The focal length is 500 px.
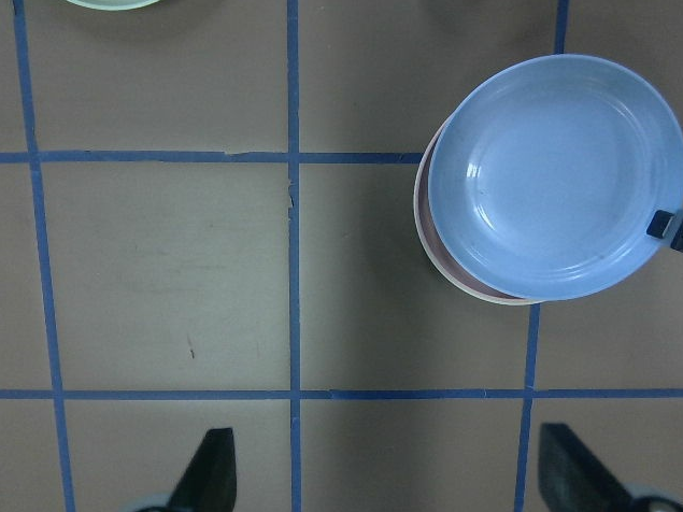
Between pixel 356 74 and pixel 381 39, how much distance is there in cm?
3.8

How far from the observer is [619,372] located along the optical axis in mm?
514

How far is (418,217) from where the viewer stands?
453 mm

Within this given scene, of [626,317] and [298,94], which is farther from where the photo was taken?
[626,317]

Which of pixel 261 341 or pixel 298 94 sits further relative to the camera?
pixel 261 341

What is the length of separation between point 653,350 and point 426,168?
12.18 inches

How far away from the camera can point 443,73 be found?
45.8 centimetres

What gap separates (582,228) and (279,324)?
0.966ft

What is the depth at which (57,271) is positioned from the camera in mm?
485

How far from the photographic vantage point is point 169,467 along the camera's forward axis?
527 millimetres

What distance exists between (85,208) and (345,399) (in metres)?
0.317

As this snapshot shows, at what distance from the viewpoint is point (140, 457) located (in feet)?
1.721

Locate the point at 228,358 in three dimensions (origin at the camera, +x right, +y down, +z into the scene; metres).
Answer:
(-0.114, 0.104, 0.506)

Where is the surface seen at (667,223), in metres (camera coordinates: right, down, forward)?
(0.258, -0.026, 0.392)

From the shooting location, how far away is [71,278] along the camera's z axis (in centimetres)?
48.7

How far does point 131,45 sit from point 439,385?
43.8 centimetres

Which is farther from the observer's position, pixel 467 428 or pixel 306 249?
pixel 467 428

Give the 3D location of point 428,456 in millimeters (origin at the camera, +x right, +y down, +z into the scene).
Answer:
(93, 213, 529)

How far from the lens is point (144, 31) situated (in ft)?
1.467

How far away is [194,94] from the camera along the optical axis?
0.458m

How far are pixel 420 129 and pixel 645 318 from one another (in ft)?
0.986
